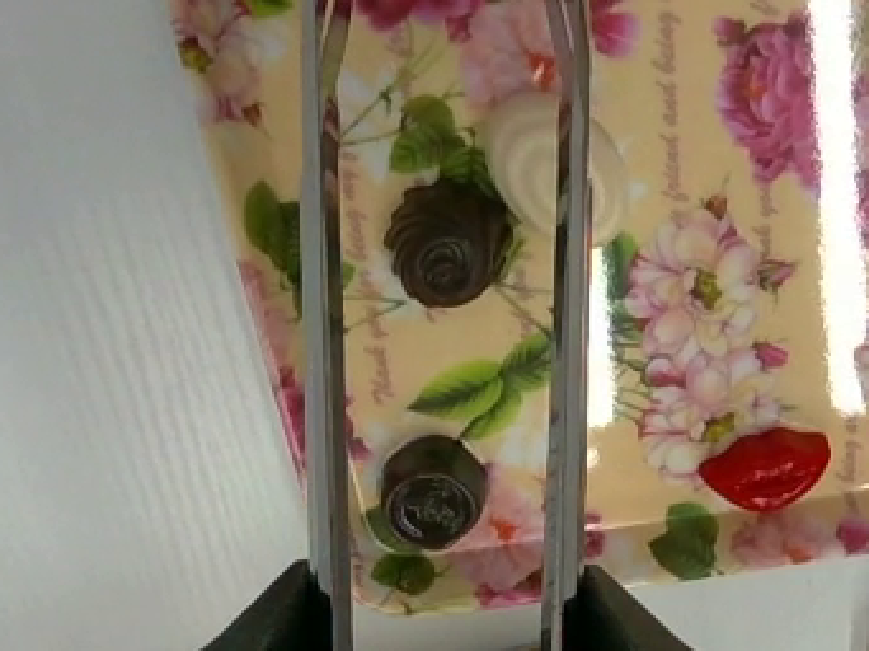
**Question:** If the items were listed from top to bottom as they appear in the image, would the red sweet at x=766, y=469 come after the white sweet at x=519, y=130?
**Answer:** yes

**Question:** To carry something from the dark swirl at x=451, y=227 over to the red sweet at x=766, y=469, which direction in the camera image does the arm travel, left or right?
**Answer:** right

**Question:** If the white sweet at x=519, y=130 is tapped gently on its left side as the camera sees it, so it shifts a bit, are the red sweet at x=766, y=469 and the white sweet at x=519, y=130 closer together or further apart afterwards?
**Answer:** closer together

